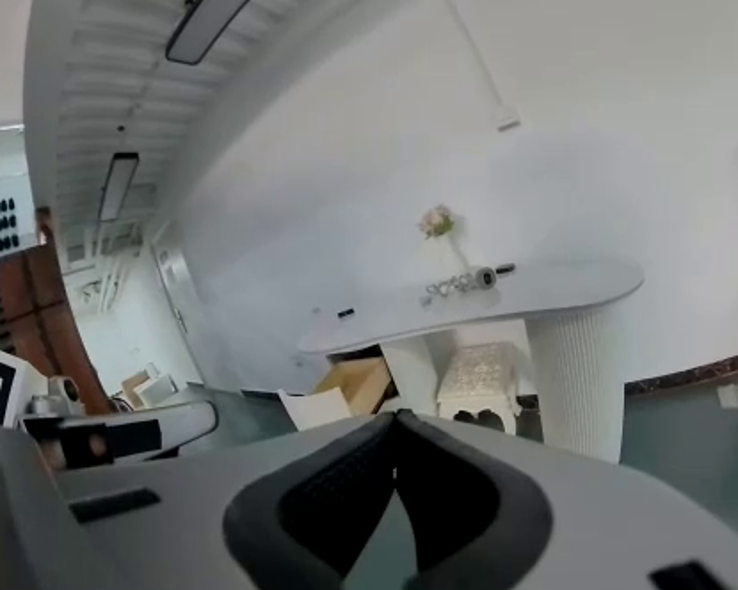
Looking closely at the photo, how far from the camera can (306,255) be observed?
1.604 metres

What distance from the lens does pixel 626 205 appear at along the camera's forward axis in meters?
0.709

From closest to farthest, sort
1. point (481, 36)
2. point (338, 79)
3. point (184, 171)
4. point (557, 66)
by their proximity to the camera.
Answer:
point (557, 66)
point (481, 36)
point (338, 79)
point (184, 171)

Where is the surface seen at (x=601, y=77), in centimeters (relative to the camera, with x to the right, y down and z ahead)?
(85.0, -81.3, 59.9)

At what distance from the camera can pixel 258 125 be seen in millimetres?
1505

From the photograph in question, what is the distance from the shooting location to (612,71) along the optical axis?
56.8 cm

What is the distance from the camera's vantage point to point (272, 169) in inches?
60.84

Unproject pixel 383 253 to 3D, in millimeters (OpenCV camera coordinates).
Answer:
(69, -209, 1327)

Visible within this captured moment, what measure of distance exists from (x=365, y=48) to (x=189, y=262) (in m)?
2.485

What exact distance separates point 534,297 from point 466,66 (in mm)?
985

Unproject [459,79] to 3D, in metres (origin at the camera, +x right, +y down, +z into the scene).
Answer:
(0.359, -0.899, 0.879)

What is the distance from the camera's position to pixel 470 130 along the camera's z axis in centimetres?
93.5

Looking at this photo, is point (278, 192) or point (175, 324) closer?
point (278, 192)

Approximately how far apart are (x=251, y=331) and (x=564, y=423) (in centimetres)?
221.4

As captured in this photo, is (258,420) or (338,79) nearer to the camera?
(338,79)

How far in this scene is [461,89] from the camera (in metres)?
0.893

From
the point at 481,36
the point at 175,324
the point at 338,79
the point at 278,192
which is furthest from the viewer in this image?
the point at 175,324

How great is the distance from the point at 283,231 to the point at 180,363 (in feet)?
10.908

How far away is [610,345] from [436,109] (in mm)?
1089

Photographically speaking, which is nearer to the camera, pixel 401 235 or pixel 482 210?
pixel 482 210

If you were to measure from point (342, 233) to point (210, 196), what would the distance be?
1377 mm

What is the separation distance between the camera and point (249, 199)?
173.9cm

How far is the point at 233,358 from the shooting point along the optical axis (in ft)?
8.411
